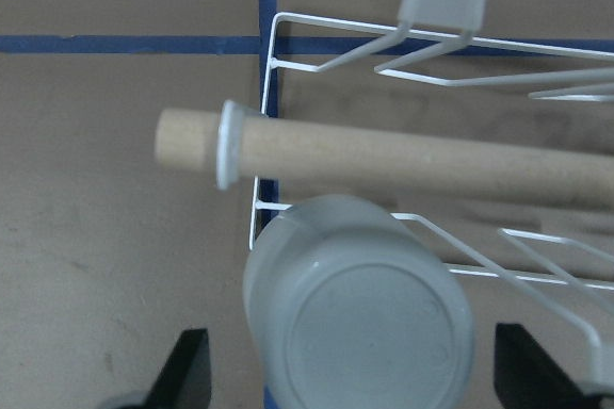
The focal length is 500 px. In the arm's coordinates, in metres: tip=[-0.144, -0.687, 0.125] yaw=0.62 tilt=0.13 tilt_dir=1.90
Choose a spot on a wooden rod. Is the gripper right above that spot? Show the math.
Wooden rod: pixel (280, 149)
Spot straight below the gripper: (348, 339)
Error right in the image ≈ -0.019 m
Error up in the image ≈ 0.060 m
Image right, in the arm's axes = (cos(yaw), sin(yaw)) = (cos(0.62), sin(0.62)) = (0.814, 0.581)
Image up, in the arm's axes = (-sin(yaw), cos(yaw)) = (-0.581, 0.814)
Move = error right * image right + error up * image up = -0.019 * (0.814, 0.581) + 0.060 * (-0.581, 0.814) = (-0.050, 0.038) m
Target = tip + move = (-0.144, -0.687) + (-0.050, 0.038) = (-0.194, -0.649) m
Length of the move = sqrt((-0.050)^2 + 0.038^2) = 0.063 m
Lined up (within 0.02 m)? 0.063 >= 0.02, so no
